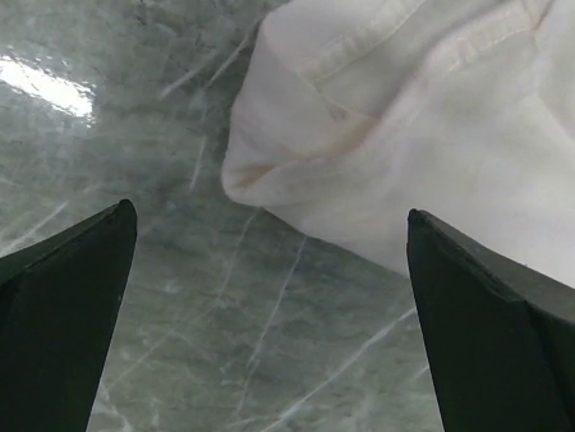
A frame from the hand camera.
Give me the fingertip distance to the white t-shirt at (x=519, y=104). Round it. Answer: 0.09 metres
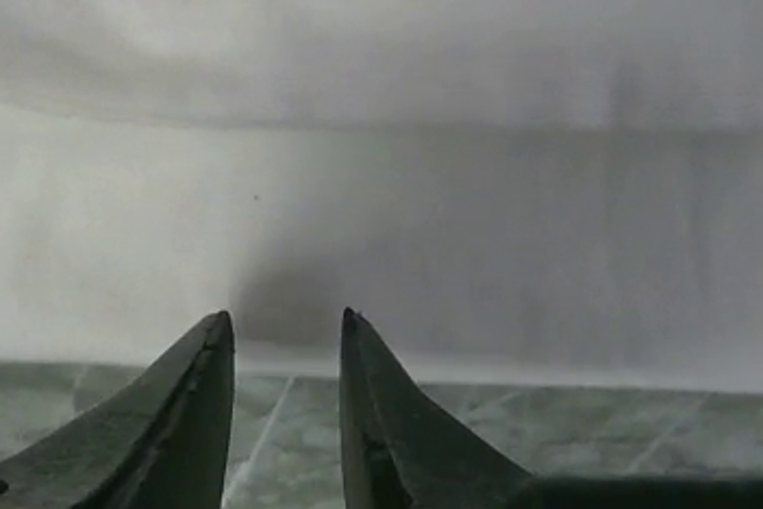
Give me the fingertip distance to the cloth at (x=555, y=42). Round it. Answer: 0.07 metres
